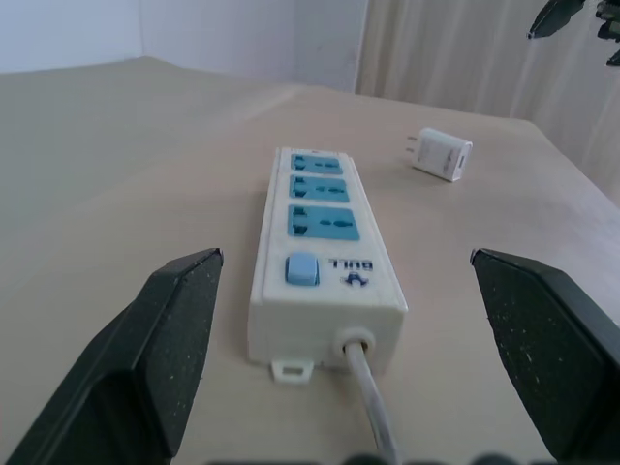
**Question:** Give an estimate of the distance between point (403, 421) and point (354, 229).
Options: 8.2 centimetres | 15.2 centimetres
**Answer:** 8.2 centimetres

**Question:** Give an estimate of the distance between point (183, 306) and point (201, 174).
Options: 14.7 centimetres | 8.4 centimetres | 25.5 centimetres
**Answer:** 25.5 centimetres

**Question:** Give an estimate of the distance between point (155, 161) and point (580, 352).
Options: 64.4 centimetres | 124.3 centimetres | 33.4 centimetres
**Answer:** 33.4 centimetres

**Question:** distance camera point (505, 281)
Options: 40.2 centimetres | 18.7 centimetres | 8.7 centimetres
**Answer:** 8.7 centimetres

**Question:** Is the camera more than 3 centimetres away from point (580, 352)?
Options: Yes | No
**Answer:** Yes

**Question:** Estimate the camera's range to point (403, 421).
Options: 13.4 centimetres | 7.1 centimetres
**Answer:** 13.4 centimetres

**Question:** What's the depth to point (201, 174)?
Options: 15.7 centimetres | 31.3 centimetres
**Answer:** 31.3 centimetres

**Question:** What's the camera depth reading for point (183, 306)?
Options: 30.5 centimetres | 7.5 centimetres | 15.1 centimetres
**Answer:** 7.5 centimetres

